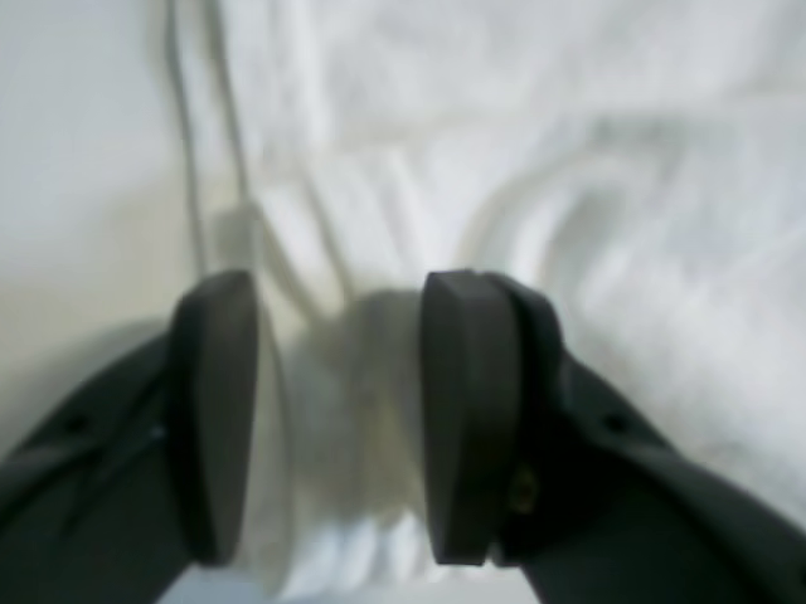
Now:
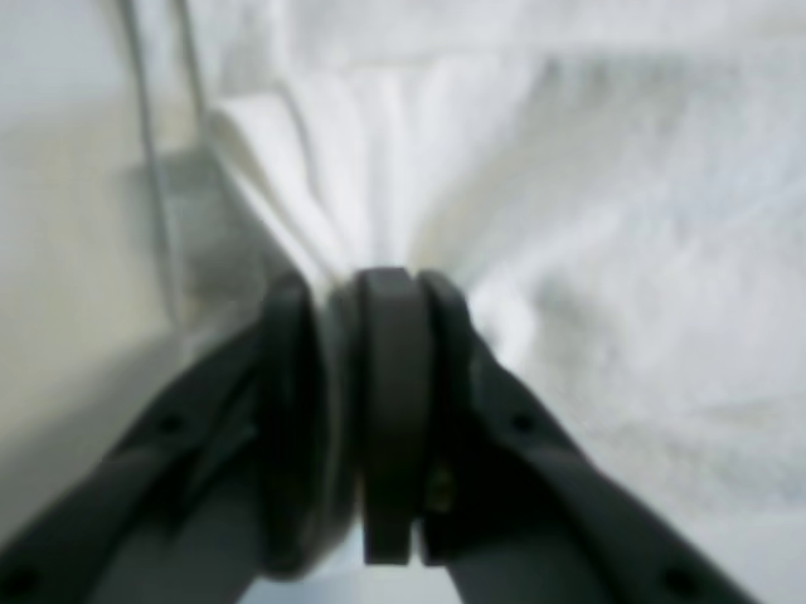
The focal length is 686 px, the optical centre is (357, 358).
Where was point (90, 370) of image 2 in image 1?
hidden
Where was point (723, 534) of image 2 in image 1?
hidden
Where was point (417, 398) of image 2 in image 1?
moved
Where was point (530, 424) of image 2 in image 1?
on the gripper
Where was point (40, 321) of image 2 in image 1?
hidden
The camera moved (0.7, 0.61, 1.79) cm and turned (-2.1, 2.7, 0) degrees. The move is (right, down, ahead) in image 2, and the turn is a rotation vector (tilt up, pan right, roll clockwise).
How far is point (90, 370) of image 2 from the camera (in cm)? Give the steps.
Same point in image 1: hidden, so can't triangulate
Depth by eye ≈ 12.0 cm
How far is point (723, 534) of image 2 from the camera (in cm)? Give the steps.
Same point in image 1: hidden, so can't triangulate
Depth by eye ≈ 11.7 cm
